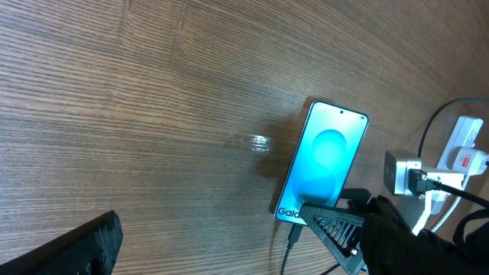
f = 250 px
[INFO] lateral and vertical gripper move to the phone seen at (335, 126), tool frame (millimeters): 101 right, 38 down
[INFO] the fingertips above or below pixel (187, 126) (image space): below
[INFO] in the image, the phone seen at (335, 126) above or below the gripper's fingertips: above
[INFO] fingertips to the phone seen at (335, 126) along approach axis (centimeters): 18.4
